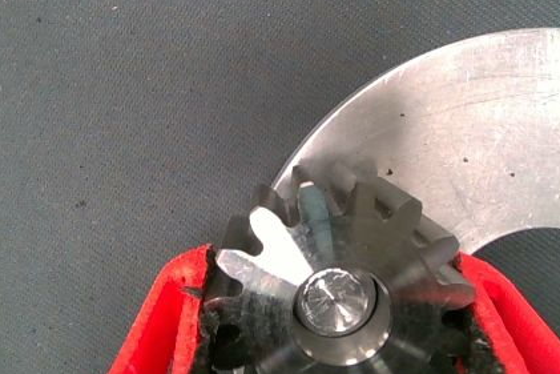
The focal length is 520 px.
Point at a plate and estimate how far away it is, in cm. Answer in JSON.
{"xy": [511, 121], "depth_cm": 10.9}
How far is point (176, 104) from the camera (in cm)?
11.9
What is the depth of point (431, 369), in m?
0.081
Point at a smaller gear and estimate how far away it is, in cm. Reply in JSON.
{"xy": [338, 326], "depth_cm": 7.8}
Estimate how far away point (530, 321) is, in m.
0.077
